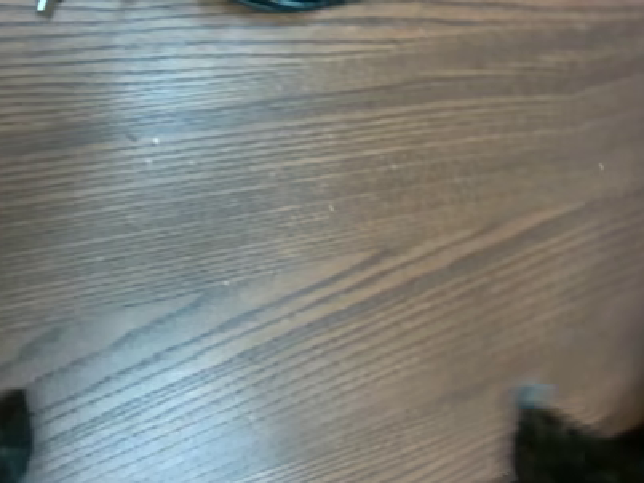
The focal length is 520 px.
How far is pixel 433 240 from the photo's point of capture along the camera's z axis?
1.036ft

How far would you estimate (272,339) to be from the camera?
28.7 cm

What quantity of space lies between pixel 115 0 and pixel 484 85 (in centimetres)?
20.2

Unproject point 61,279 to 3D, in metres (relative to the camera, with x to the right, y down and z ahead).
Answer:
(-0.122, 0.018, 0.233)

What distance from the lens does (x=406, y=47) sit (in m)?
0.277

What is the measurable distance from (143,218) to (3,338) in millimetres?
84

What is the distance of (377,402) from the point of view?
0.329 m

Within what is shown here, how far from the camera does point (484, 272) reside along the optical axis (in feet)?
1.110

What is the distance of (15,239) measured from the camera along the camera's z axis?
0.220m

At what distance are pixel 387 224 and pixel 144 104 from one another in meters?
0.146

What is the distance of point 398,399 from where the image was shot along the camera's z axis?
1.099 ft

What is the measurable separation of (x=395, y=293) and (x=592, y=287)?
0.533ft

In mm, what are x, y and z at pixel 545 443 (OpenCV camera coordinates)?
(35, 32, 84)

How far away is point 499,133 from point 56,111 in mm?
242

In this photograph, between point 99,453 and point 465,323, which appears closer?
point 99,453

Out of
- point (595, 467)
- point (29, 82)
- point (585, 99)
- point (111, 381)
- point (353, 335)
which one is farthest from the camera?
point (585, 99)

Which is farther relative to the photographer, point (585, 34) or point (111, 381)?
point (585, 34)

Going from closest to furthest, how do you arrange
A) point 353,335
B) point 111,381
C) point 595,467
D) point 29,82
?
point 595,467
point 29,82
point 111,381
point 353,335

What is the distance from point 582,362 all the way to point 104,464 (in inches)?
13.19

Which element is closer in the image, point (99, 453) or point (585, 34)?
point (99, 453)

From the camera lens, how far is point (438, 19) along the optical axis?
11.06 inches

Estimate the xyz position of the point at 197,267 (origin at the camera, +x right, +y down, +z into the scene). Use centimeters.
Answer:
(-6.3, 1.3, 25.9)

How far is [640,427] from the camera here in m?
0.449
